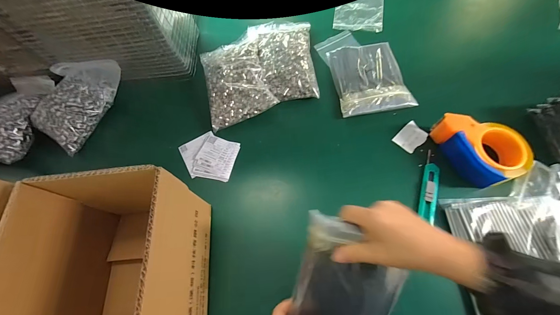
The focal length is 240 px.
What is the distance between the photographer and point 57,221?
1.083ft

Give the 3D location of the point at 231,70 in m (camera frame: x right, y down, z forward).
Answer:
(-0.106, -0.188, 0.530)

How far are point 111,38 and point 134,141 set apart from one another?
221mm

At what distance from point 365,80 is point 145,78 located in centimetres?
50.6

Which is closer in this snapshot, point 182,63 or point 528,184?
point 528,184

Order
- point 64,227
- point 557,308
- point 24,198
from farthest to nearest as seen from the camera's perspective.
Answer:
1. point 64,227
2. point 24,198
3. point 557,308

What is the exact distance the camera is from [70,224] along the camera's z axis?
0.35 m

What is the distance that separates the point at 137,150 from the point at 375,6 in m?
0.70

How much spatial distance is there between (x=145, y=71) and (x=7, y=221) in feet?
1.32

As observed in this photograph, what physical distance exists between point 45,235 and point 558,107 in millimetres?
828

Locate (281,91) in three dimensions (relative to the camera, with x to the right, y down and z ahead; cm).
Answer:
(0.3, -14.2, 52.8)

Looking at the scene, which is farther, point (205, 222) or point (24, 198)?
point (205, 222)

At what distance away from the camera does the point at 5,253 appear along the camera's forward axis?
0.875 ft

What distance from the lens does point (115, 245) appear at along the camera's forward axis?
426 millimetres

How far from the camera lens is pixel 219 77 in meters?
0.53

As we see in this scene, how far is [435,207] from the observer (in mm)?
426

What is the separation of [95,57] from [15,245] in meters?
0.41

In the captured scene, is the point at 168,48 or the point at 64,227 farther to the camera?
the point at 168,48

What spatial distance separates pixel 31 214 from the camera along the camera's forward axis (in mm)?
298

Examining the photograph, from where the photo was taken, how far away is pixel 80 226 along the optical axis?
1.198 feet

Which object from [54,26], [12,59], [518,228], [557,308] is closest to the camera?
[557,308]

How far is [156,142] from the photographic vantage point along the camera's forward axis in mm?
598

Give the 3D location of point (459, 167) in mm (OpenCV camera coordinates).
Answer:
(330, 18, 450)
